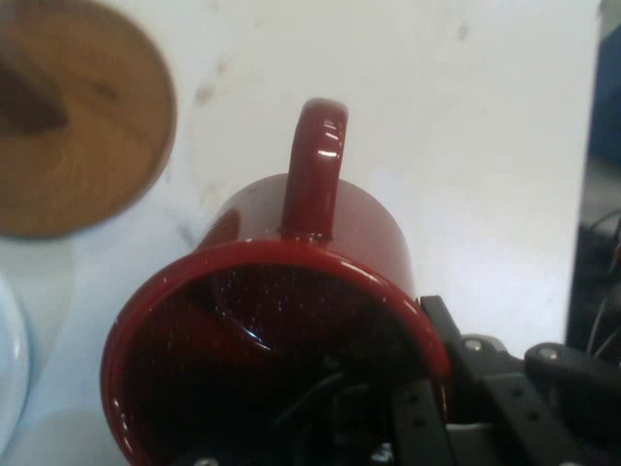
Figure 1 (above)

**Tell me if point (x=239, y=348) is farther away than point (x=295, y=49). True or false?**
False.

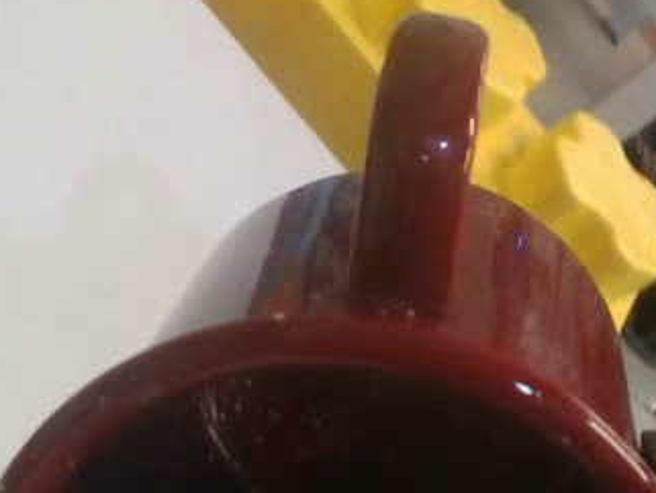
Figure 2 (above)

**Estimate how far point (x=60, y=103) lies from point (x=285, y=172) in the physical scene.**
0.103m.

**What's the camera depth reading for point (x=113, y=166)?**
0.434m.

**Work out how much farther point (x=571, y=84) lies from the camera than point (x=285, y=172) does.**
2.038m.

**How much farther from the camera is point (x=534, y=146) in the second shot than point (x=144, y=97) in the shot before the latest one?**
0.528m.

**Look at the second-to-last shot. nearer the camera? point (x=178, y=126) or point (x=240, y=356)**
Point (x=240, y=356).

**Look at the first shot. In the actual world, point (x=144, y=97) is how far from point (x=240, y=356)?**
0.205m.

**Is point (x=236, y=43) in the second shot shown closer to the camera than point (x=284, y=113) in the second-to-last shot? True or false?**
False.

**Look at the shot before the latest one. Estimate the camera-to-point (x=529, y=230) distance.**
0.350m.

